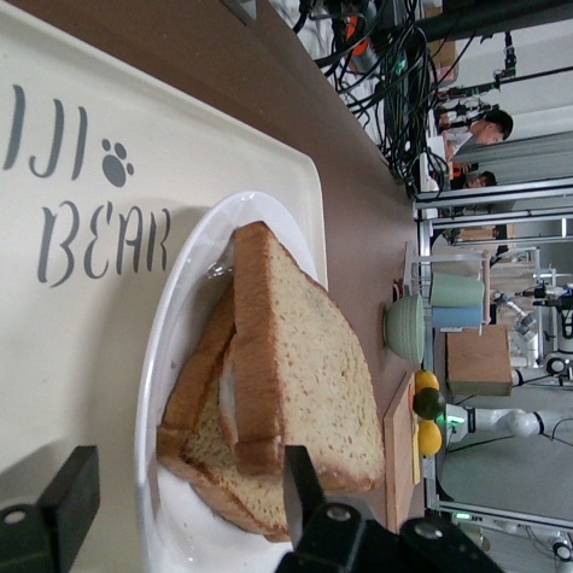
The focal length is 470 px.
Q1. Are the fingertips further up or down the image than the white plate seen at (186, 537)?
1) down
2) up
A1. 2

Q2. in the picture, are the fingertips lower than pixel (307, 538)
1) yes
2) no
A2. 2

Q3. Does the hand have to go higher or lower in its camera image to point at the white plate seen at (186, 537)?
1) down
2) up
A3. 1

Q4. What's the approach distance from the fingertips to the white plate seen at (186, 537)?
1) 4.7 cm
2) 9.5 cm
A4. 1

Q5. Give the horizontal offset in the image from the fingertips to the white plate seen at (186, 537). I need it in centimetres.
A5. 0.5 cm left.

